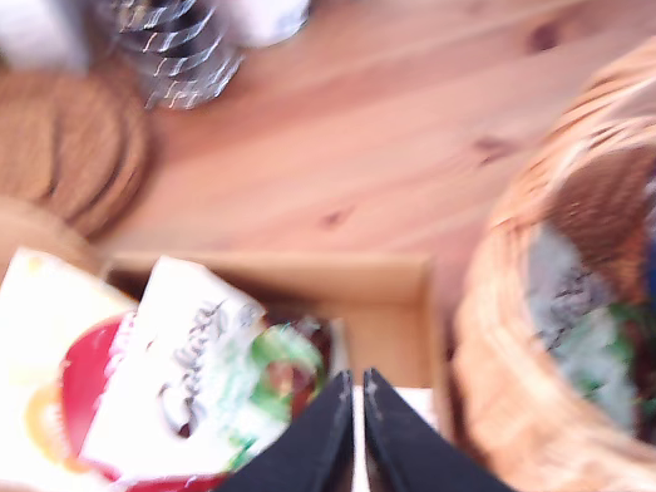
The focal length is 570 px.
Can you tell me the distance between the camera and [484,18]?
544mm

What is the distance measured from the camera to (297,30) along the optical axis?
0.547 meters

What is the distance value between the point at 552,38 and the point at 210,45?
30.8cm

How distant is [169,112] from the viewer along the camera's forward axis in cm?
50.3

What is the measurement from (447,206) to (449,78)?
138mm

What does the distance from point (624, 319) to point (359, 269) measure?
0.156 meters

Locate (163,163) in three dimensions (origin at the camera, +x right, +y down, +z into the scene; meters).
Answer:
(-0.136, -0.068, 0.474)

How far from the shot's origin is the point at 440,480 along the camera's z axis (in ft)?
0.267

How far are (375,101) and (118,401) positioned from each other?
0.326 meters

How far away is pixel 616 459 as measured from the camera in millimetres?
223

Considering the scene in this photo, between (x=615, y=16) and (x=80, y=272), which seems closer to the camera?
(x=80, y=272)

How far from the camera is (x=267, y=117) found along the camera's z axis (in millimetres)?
495

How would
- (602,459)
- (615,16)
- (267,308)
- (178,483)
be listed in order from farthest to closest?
(615,16), (267,308), (178,483), (602,459)

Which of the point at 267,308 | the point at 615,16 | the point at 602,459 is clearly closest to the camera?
the point at 602,459

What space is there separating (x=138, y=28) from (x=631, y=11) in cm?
44.5

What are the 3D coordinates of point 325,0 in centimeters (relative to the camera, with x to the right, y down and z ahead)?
(-0.2, -24.1, 56.8)

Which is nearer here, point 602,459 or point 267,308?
point 602,459

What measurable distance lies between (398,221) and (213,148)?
16.9cm

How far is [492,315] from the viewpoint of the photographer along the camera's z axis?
26.7cm

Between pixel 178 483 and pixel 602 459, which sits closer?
pixel 602 459

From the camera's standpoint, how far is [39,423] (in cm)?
27.6

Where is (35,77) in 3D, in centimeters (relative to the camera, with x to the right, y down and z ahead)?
(-24.2, -13.9, 48.2)

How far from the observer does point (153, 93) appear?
497mm
